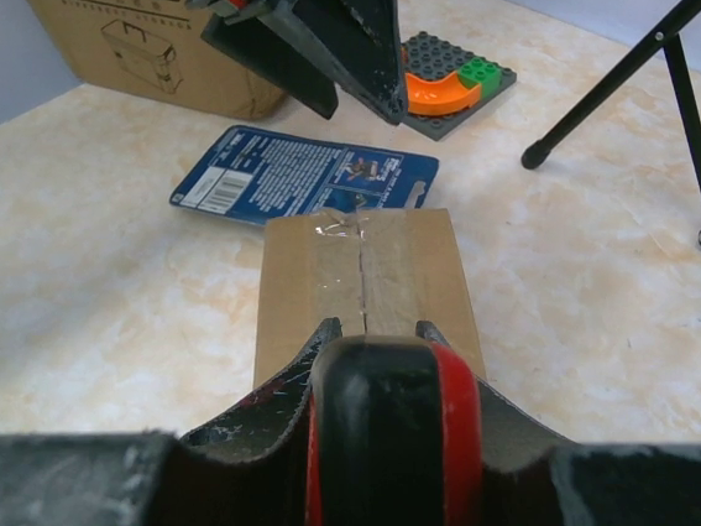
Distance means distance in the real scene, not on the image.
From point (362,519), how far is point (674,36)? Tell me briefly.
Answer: Approximately 36.0 cm.
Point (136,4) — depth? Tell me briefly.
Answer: That's 46.7 cm.
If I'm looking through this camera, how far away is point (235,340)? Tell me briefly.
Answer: About 37.7 cm.
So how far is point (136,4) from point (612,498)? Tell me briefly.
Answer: Looks like 53.1 cm.
